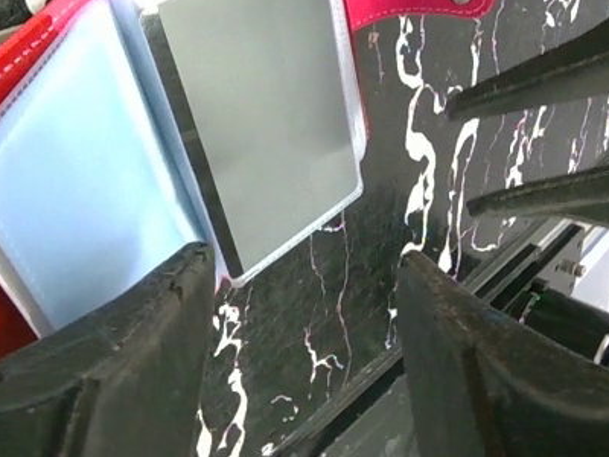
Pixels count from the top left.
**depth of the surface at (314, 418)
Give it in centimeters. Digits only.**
30.4

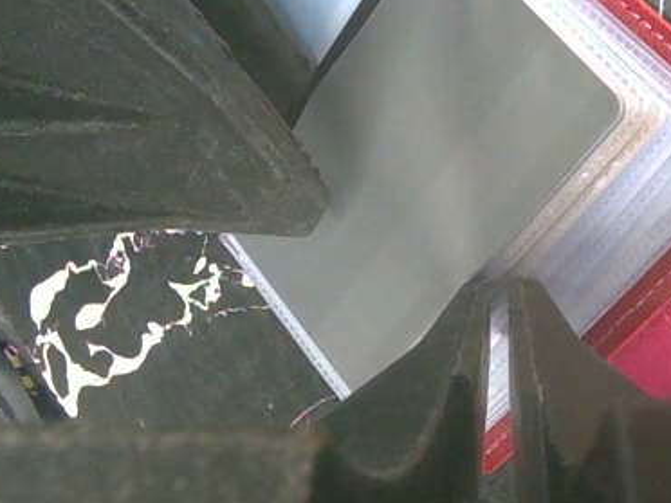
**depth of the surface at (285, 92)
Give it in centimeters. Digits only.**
16.4

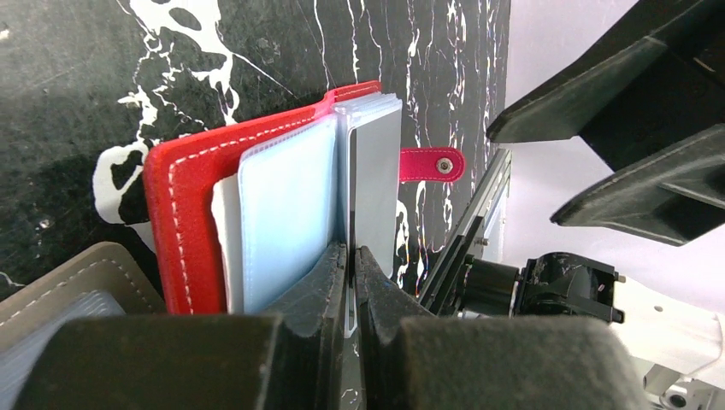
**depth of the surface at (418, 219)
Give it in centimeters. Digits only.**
29.3

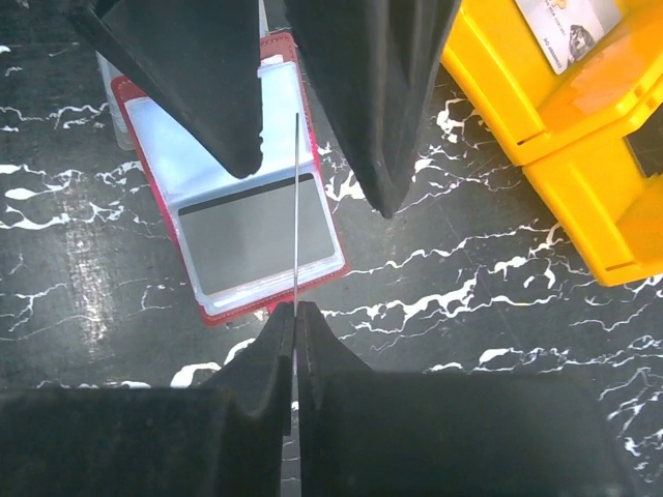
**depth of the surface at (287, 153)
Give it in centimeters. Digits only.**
27.3

